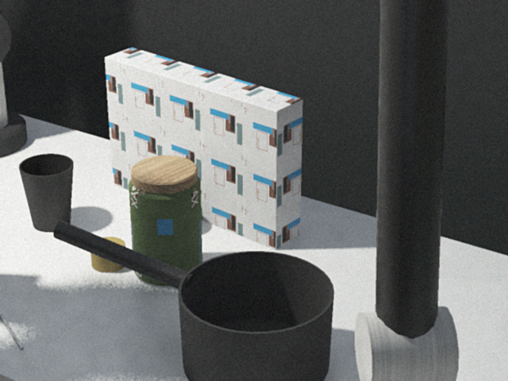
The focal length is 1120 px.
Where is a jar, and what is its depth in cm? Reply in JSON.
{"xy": [166, 212], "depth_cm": 135.0}
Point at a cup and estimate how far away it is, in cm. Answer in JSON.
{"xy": [48, 189], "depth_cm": 148.9}
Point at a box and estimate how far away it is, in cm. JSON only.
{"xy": [214, 135], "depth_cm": 148.1}
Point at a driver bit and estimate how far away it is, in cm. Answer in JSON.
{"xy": [11, 332], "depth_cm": 130.3}
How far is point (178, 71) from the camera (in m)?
1.520
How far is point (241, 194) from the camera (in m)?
1.488
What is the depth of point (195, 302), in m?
1.273
